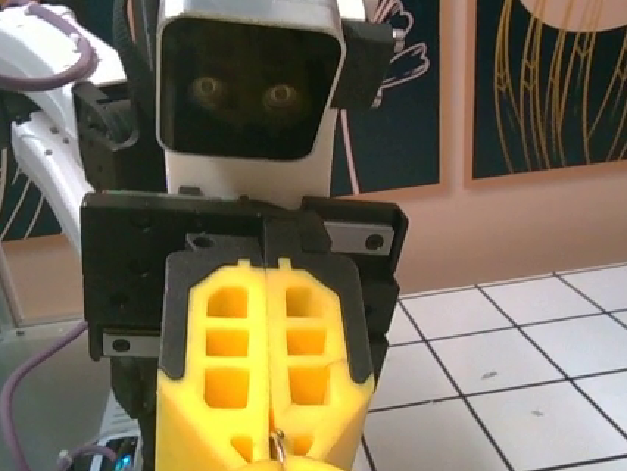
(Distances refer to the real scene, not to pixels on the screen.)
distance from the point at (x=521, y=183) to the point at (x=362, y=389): 70.0 centimetres
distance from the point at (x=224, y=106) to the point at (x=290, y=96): 1.6 centimetres
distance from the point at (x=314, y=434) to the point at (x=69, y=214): 36.2 centimetres
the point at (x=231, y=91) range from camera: 13.9 centimetres
